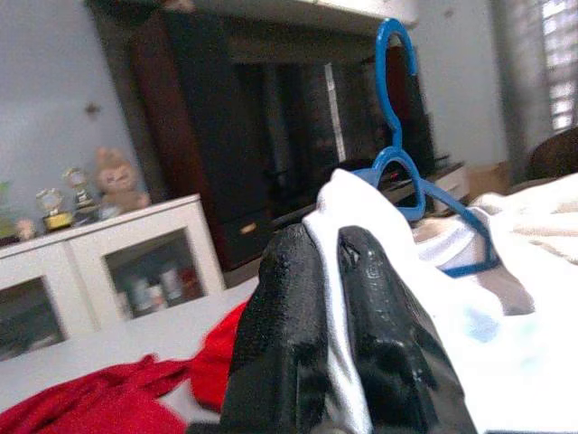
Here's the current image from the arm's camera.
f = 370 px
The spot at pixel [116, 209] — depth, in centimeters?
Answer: Around 101.6 cm.
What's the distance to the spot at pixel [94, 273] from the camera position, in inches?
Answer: Around 36.3 in.
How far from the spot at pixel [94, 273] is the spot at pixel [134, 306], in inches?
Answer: Around 6.7 in.
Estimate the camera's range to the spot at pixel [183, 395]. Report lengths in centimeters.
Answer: Around 39.5 cm.
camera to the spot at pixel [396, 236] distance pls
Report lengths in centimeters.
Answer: Around 10.9 cm.
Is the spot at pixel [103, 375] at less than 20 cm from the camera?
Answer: No.
